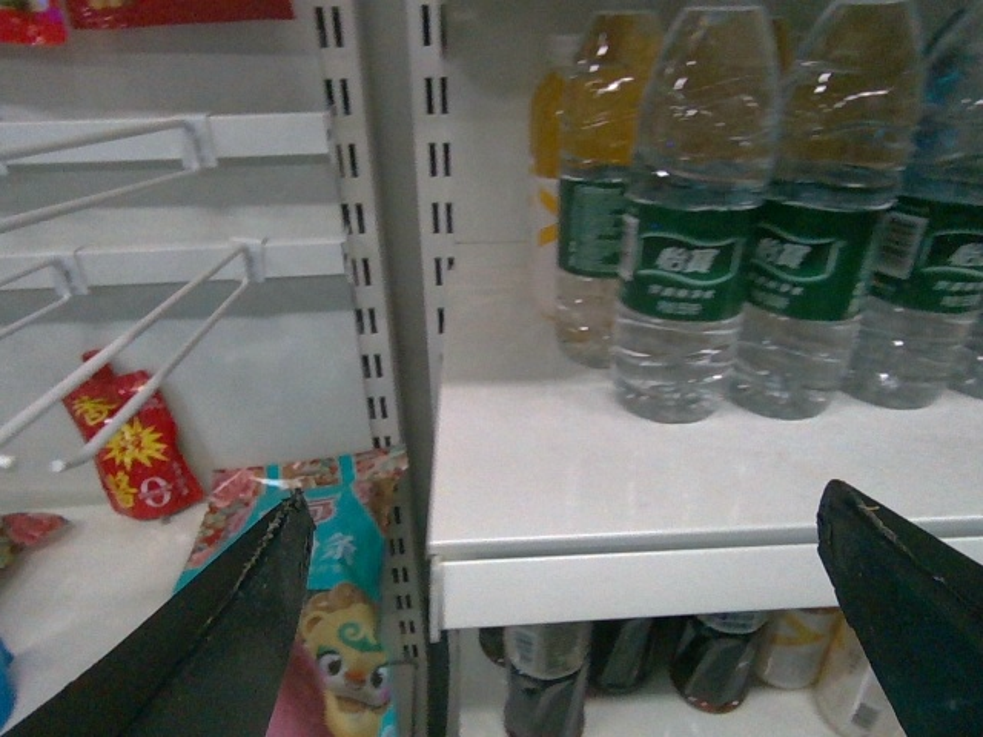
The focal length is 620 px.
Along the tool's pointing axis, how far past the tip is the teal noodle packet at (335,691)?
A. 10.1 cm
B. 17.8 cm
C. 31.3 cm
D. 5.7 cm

B

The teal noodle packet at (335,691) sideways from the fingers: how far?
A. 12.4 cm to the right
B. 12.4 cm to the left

B

